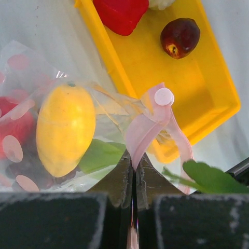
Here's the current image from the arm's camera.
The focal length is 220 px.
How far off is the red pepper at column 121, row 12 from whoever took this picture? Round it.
~37 cm
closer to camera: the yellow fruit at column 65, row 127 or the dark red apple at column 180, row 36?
the yellow fruit
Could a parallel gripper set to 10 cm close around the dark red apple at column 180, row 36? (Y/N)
Y
